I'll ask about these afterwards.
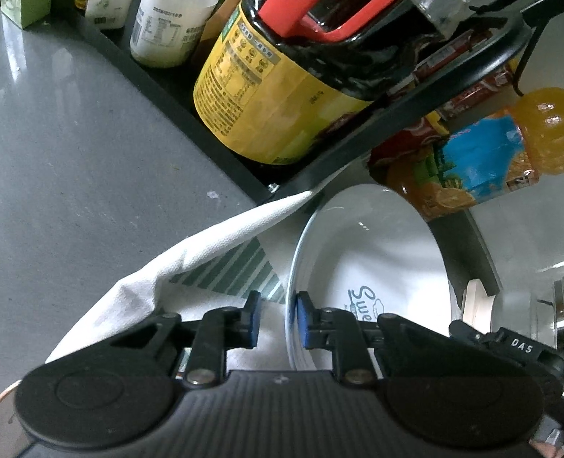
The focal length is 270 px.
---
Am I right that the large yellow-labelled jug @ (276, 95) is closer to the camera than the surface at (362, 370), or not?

no

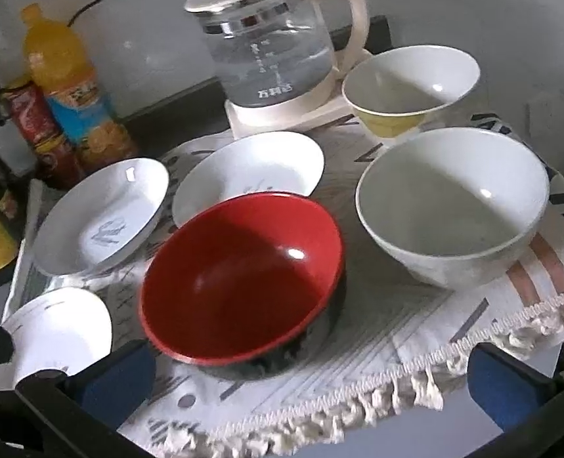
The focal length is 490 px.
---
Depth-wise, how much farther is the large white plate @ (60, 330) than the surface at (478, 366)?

roughly 35.5 centimeters

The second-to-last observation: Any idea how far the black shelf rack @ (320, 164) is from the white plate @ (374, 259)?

roughly 12.7 centimeters

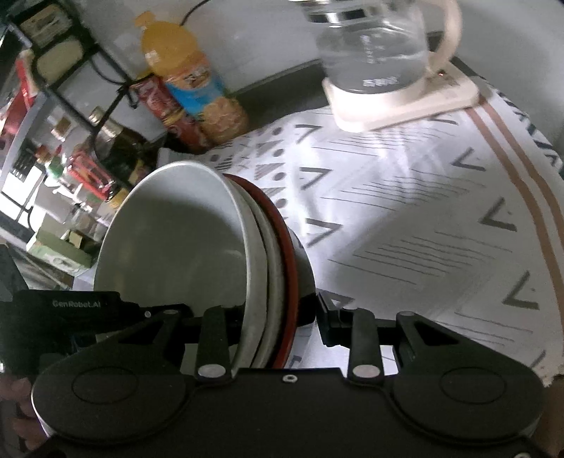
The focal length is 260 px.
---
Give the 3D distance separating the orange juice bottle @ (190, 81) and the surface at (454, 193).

roughly 37.8 centimeters

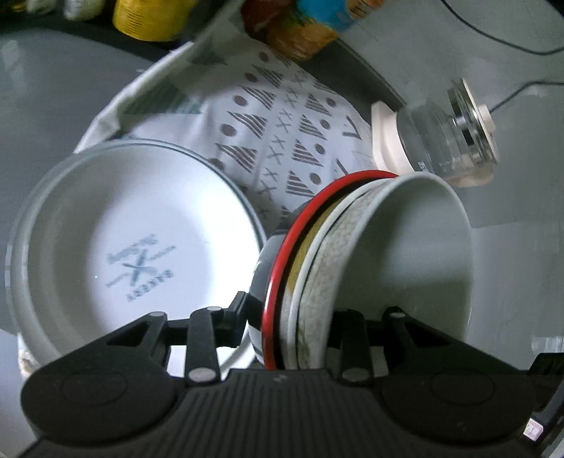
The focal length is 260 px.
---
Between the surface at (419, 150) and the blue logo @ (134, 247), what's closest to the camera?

the blue logo @ (134, 247)

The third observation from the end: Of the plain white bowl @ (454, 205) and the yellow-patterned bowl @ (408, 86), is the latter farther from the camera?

yes

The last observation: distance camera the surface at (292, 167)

roughly 29.2 centimeters

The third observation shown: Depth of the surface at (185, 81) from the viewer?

roughly 31.7 centimeters

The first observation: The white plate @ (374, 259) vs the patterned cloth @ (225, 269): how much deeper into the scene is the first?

roughly 7.1 centimeters

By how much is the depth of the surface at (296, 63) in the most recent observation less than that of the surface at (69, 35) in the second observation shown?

23.9 centimeters

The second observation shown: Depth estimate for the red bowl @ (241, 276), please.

roughly 42.2 centimeters

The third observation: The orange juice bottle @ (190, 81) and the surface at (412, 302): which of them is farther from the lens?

the orange juice bottle @ (190, 81)

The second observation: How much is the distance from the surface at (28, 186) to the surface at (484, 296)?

roughly 61.0 centimeters

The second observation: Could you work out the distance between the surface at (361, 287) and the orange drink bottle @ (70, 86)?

roughly 45.2 centimeters

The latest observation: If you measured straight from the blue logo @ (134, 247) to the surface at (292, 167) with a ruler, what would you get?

roughly 18.9 centimeters

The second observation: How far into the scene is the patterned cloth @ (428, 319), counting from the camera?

roughly 36.1 centimeters

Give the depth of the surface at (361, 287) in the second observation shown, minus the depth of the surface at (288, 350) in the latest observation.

30.4 centimeters

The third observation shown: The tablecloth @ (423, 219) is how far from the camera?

roughly 24.0 centimeters

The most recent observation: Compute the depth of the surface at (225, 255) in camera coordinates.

roughly 21.4 centimeters

